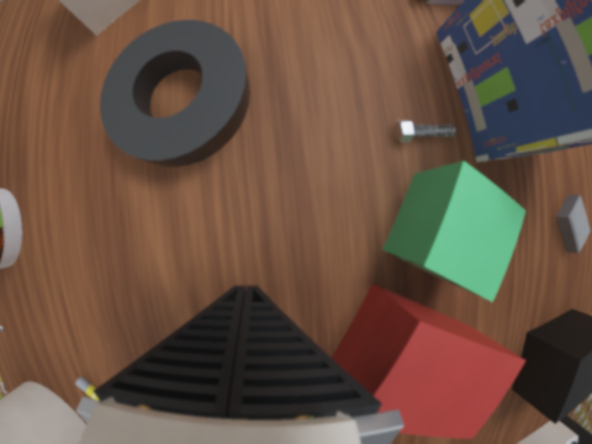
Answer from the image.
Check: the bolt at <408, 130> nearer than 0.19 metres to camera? Yes.
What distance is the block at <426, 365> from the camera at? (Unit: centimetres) 7.8 centimetres.
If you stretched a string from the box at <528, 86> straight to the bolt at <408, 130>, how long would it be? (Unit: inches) 2.3 inches.
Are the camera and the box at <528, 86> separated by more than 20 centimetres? No.
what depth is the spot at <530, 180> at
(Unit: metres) 0.129 metres.
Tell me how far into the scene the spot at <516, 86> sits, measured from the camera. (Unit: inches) 3.2 inches.
